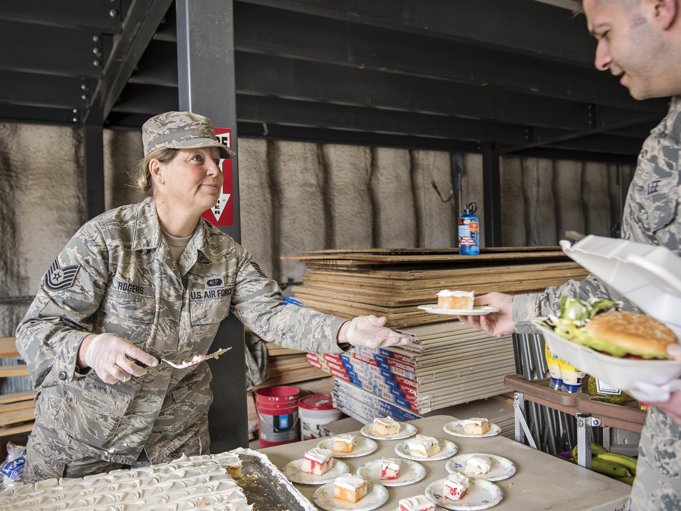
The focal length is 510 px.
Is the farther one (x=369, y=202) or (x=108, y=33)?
(x=369, y=202)

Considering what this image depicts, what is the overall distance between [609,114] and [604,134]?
2598 mm

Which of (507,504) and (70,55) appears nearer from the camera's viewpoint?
(507,504)

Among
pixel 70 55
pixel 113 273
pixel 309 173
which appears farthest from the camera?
pixel 309 173

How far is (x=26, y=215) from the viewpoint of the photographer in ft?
19.3

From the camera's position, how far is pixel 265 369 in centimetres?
548

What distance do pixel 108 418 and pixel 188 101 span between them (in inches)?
62.7

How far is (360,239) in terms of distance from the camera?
766 cm

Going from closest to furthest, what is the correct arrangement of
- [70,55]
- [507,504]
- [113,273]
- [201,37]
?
[507,504] → [113,273] → [201,37] → [70,55]

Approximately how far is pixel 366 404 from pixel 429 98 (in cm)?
358

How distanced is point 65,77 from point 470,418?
16.4ft

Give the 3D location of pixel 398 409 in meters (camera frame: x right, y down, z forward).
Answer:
(0.38, 1.01, 3.32)

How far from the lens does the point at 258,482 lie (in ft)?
6.12

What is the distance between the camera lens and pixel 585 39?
437 cm

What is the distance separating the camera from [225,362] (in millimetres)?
2788

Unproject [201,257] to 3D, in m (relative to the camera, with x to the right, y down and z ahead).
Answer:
(-0.65, 0.01, 2.37)

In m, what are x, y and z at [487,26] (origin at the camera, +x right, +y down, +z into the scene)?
(1.13, -1.75, 3.89)

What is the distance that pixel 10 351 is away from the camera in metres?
4.82

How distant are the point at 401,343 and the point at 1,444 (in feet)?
15.0

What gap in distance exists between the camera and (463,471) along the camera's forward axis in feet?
6.47

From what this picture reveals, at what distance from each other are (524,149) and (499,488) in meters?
7.74

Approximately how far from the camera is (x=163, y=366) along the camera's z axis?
2.21 meters

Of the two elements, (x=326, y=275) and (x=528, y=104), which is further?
(x=528, y=104)
